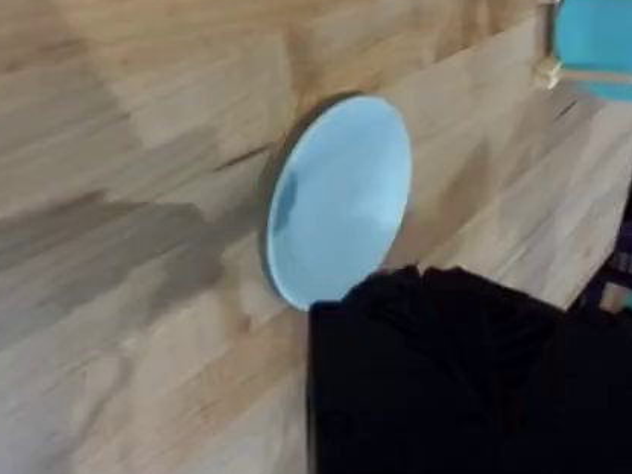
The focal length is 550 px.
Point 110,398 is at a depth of 21.9 centimeters.
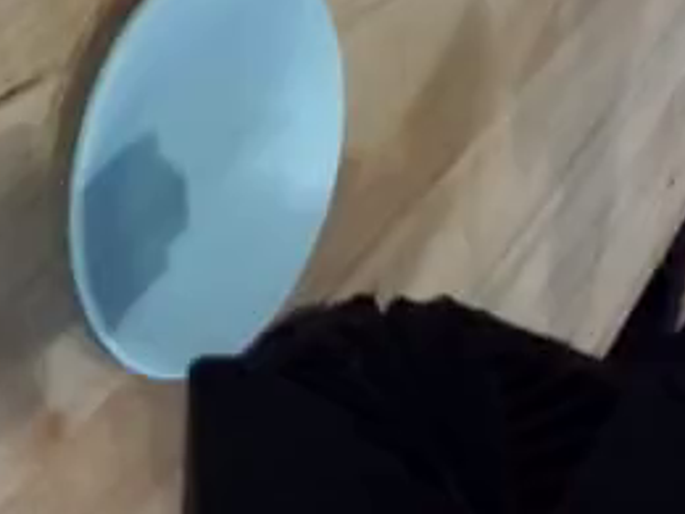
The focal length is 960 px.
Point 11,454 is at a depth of 21.6 centimeters.
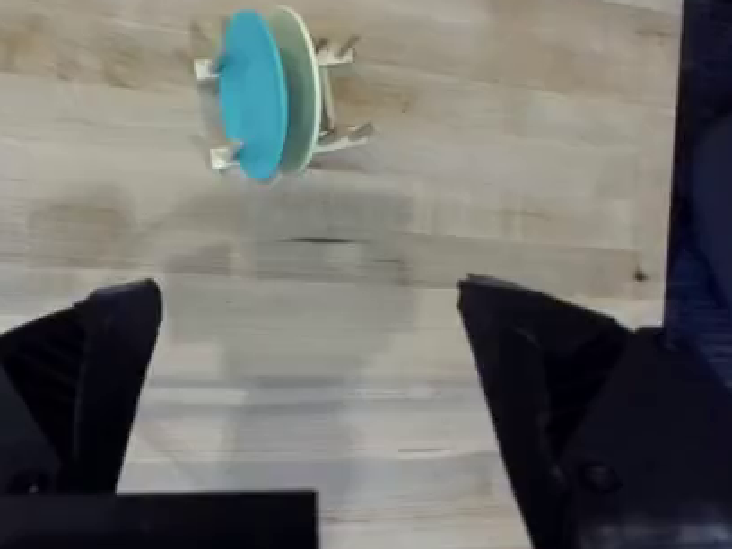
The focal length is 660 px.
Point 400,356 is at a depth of 55.8 centimeters.
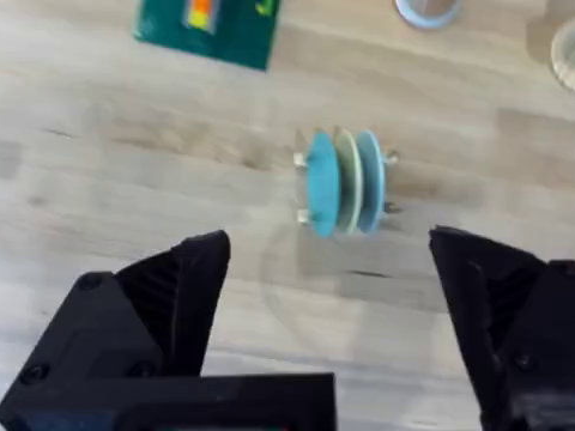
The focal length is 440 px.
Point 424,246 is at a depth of 53.9 centimeters.
